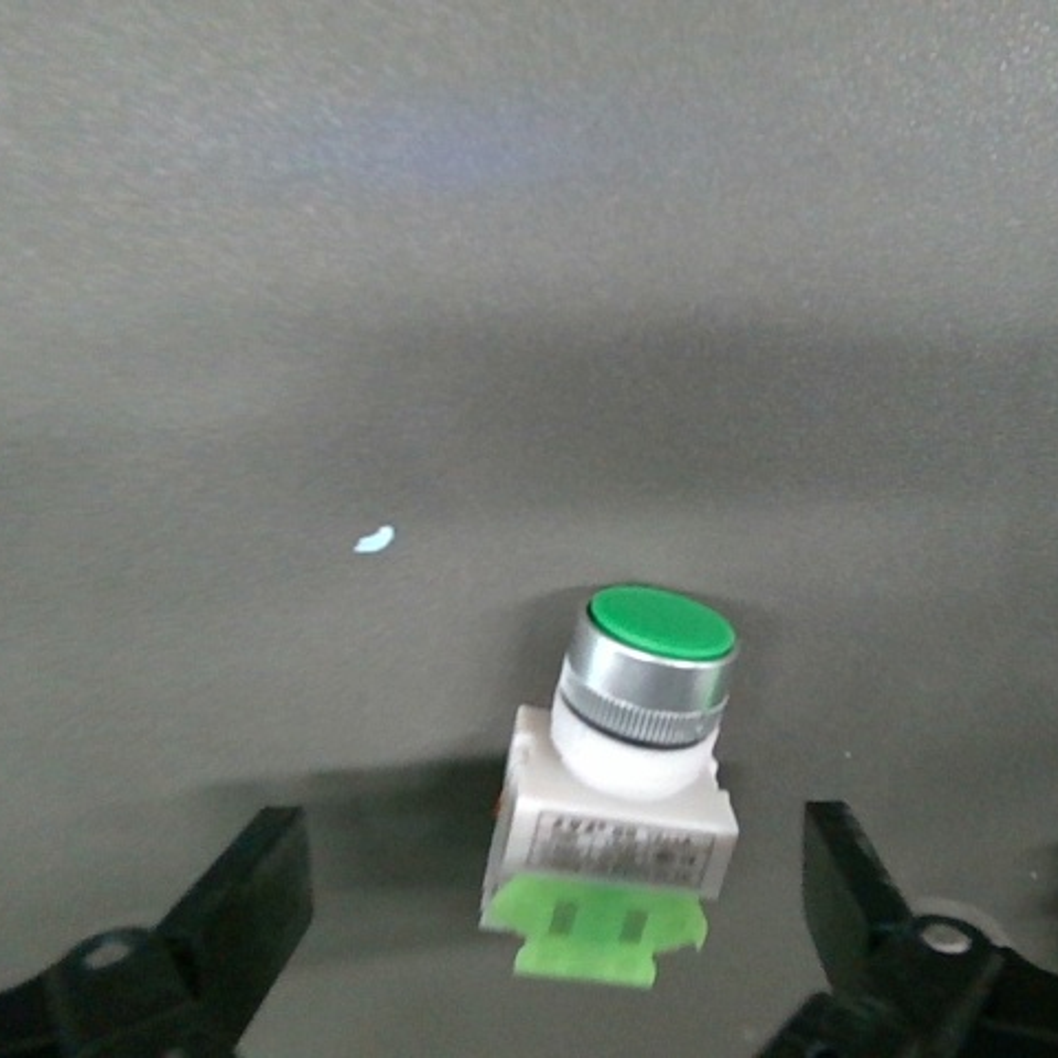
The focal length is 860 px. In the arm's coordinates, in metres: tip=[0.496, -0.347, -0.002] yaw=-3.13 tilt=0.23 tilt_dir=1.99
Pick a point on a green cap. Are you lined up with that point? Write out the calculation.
Green cap: at (662, 622)
Going straight down, the gripper lands at: (559, 861)
Error right in the image: about 0.019 m
Error up in the image: about 0.055 m
Image right, in the arm's axes = (cos(yaw), sin(yaw)) = (cos(-3.13), sin(-3.13)) = (-1.000, -0.012)
Image up, in the arm's axes = (-sin(yaw), cos(yaw)) = (0.012, -1.000)
Move = error right * image right + error up * image up = 0.019 * (-1.000, -0.012) + 0.055 * (0.012, -1.000) = (-0.018, -0.055) m
Goal = tip + move = (0.496, -0.347) + (-0.018, -0.055) = (0.478, -0.402) m
Length of the move = sqrt((-0.018)^2 + (-0.055)^2) = 0.058 m
Lined up (within 0.02 m)? 0.058 >= 0.02, so no
